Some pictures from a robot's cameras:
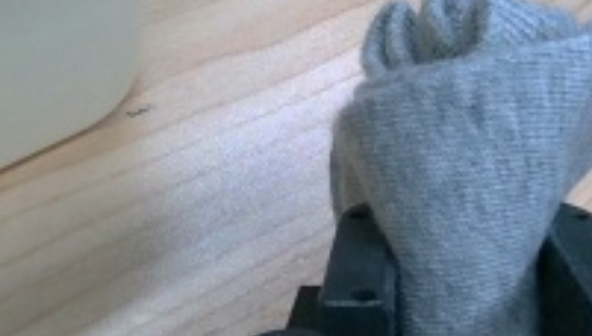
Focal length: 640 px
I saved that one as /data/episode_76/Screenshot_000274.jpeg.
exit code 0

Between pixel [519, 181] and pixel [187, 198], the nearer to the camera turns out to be pixel [519, 181].
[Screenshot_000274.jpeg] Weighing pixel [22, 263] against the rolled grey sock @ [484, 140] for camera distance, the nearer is the rolled grey sock @ [484, 140].
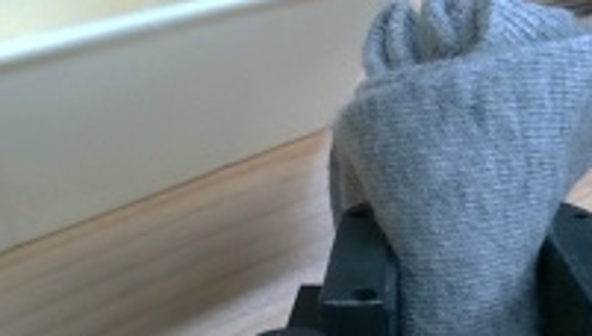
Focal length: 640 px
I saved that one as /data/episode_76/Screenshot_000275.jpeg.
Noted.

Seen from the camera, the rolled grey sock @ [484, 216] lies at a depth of 80mm.
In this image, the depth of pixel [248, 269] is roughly 184mm.
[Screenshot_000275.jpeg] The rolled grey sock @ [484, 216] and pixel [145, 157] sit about 104mm from each other.
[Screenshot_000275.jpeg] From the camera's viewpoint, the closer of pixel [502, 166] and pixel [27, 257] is pixel [502, 166].
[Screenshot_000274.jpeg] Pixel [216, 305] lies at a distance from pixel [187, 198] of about 27mm.
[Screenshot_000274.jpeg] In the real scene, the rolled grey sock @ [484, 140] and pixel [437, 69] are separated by 11mm, point to point.
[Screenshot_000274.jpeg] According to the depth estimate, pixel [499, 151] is 79mm from the camera.
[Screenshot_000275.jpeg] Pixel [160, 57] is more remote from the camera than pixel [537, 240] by 50mm.
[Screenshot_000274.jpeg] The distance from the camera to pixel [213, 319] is 140mm.
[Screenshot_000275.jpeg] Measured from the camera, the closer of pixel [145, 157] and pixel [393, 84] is pixel [393, 84].
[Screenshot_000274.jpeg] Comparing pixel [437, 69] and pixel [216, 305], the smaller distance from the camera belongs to pixel [437, 69].
